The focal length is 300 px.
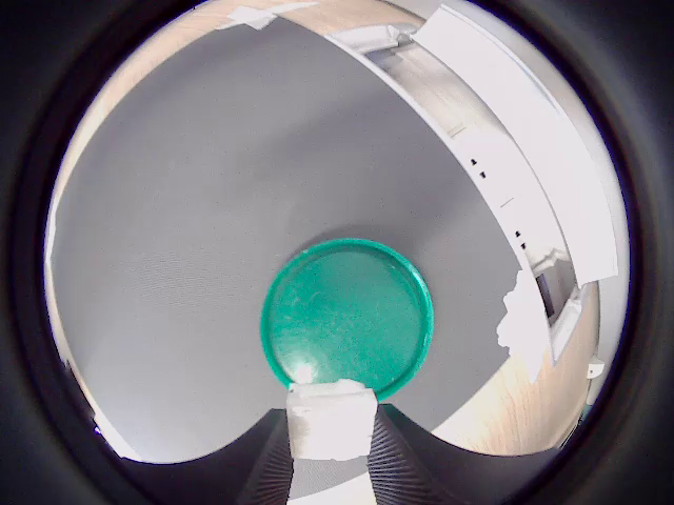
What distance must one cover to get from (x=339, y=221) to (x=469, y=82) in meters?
0.19

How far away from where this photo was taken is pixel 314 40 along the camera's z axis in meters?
0.16

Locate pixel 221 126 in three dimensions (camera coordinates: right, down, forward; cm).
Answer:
(-7.0, -7.9, 14.3)

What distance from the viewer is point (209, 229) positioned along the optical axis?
0.457ft

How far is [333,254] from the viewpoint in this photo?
14.5 centimetres

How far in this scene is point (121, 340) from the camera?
0.12 meters

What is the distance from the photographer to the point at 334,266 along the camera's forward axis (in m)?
0.14

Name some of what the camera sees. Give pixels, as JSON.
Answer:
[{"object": "terminal", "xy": [332, 418]}]

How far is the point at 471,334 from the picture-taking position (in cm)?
15.5

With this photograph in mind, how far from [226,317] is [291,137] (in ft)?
0.33

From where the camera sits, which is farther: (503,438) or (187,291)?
(503,438)

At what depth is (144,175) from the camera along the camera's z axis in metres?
0.13

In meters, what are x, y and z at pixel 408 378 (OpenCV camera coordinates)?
(0.035, 0.061, 0.140)

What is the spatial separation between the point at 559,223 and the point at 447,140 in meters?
0.15

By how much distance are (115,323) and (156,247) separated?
68mm

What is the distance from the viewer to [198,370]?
0.435 ft

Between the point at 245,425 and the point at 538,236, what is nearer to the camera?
the point at 245,425
